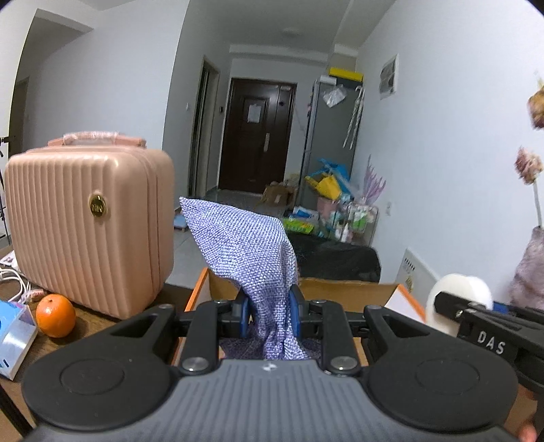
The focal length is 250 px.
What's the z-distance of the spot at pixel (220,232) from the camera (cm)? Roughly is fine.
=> 15 cm
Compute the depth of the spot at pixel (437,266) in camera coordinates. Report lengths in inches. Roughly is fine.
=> 38 in
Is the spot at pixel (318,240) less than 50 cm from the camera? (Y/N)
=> N
